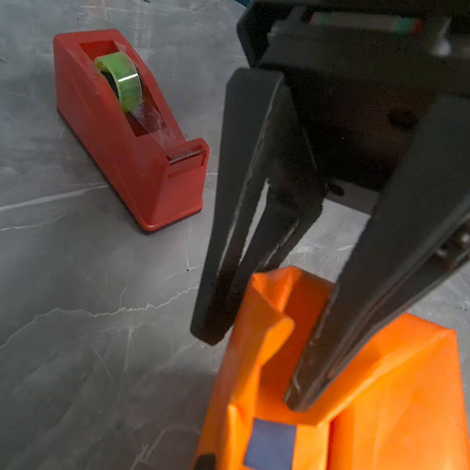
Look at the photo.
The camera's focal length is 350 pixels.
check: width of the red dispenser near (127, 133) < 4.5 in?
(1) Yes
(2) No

1

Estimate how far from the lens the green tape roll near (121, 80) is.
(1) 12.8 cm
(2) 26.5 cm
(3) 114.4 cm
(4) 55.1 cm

2

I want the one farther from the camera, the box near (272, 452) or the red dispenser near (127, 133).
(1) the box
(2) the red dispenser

2

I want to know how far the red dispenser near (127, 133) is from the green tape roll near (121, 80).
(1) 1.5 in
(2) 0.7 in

1

